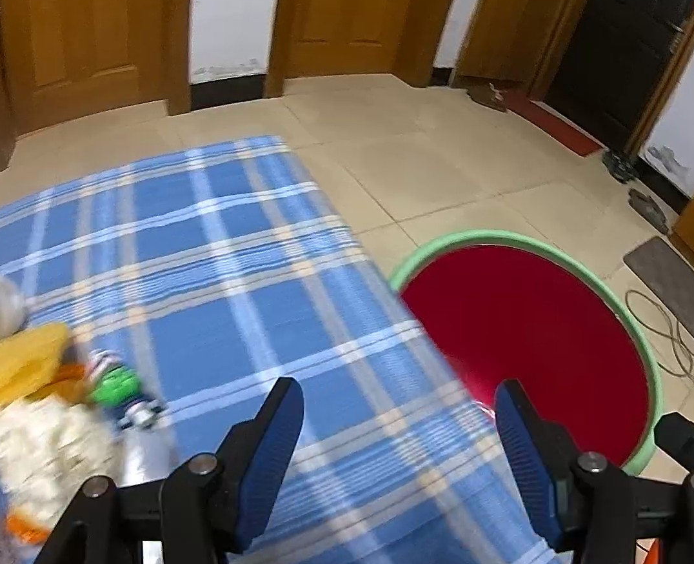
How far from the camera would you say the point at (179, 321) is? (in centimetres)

22.0 centimetres.

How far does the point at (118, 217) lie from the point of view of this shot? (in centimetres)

27.0 centimetres.

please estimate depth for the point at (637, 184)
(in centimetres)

179.1 centimetres.

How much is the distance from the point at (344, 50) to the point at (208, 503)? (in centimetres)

222.0 centimetres.

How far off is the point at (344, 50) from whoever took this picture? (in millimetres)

1878 millimetres.

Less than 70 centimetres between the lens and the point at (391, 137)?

No.

